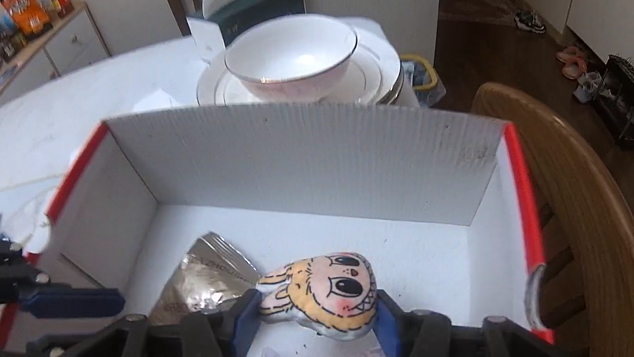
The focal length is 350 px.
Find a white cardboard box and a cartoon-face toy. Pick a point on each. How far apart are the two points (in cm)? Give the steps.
White cardboard box: pixel (429, 194), depth ≈ 22.9 cm
Cartoon-face toy: pixel (328, 293), depth ≈ 12.9 cm
Difference across the image ≈ 8.6 cm
Depth difference = 22.9 − 12.9 = 10.0 cm
Distance = √(difference across the image² + depth difference²) = √(8.6² + 10.0²) = 13.2 cm
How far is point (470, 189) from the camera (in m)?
0.22
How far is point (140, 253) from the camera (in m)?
0.27
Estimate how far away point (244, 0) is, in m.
0.38
